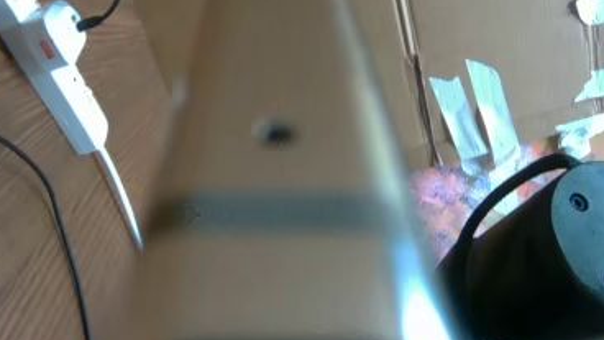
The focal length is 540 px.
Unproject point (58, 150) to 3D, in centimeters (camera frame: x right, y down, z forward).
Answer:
(-24.1, -1.9, 51.6)

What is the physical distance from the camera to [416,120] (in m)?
1.027

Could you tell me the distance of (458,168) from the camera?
107.1 cm

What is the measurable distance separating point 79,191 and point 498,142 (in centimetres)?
80.0

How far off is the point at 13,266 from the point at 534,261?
37.7 cm

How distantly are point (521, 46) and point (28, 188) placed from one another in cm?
85.5

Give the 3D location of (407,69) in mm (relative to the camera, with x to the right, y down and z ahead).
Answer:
(192, -182, 987)

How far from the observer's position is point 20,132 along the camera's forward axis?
460 millimetres

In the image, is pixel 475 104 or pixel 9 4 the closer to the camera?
pixel 9 4

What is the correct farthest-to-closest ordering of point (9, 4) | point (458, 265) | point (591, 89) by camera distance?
point (591, 89) → point (9, 4) → point (458, 265)

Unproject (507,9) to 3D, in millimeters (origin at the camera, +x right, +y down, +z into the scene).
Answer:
(358, -280, 951)

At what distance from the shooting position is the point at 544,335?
0.193m

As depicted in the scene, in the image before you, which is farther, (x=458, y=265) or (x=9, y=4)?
(x=9, y=4)

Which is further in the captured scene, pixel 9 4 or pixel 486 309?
pixel 9 4

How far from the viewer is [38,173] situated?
18.44 inches

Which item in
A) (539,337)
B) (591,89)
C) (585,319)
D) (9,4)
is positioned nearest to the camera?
(585,319)

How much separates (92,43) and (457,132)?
0.679 meters

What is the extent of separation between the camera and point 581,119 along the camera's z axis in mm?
1040

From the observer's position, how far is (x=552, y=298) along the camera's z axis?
0.178 m

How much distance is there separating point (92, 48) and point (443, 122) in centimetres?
64.9

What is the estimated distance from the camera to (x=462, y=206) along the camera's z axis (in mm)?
1107

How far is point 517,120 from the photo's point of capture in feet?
3.401

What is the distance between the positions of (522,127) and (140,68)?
71.3 cm
